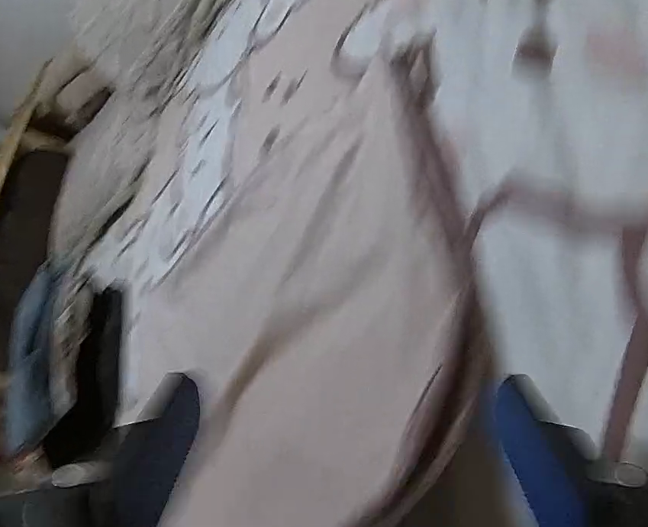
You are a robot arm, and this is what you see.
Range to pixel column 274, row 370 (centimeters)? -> 32 cm
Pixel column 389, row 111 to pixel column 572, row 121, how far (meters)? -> 0.14 m
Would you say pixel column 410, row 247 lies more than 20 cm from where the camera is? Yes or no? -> yes
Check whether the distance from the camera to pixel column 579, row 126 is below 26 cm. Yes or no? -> yes
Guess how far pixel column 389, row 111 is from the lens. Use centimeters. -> 30 cm
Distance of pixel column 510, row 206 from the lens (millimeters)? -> 201 mm
